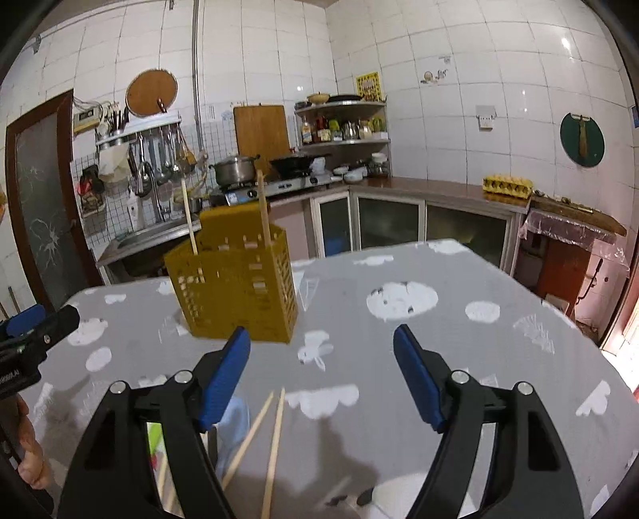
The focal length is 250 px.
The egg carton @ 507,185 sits 40 in from the camera.
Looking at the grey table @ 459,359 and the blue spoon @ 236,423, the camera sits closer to the blue spoon.
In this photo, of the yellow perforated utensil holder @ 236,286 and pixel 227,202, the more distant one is pixel 227,202.
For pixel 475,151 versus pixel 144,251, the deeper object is pixel 475,151.
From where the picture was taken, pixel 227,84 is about 53 in away.
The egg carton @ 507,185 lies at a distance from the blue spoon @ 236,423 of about 59 in.
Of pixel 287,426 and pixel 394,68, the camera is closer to pixel 287,426.
